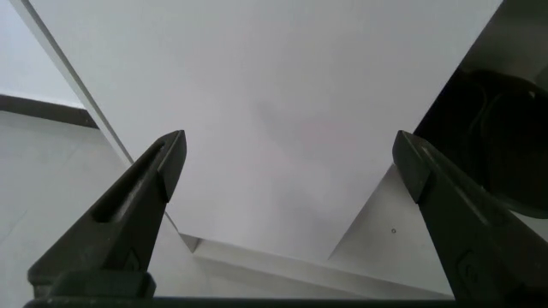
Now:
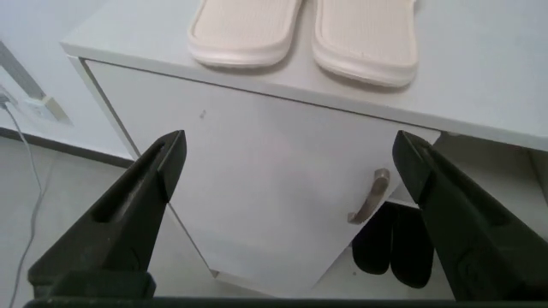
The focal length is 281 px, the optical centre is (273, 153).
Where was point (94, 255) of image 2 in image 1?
on the gripper
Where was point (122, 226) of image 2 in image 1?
on the gripper
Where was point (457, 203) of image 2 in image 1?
on the gripper
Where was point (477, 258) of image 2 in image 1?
on the gripper
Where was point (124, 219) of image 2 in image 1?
on the gripper
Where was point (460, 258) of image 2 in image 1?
on the gripper
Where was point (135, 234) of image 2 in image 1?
on the gripper
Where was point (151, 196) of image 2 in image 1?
on the gripper
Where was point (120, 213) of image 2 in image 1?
on the gripper
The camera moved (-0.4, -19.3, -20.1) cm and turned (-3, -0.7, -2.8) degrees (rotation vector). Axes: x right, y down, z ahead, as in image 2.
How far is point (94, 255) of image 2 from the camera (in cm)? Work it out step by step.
In image 1: it moves with the camera, so can't triangulate
Estimated depth ≈ 6.5 cm
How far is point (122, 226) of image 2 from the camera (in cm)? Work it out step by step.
In image 1: it moves with the camera, so can't triangulate
Estimated depth ≈ 7.4 cm
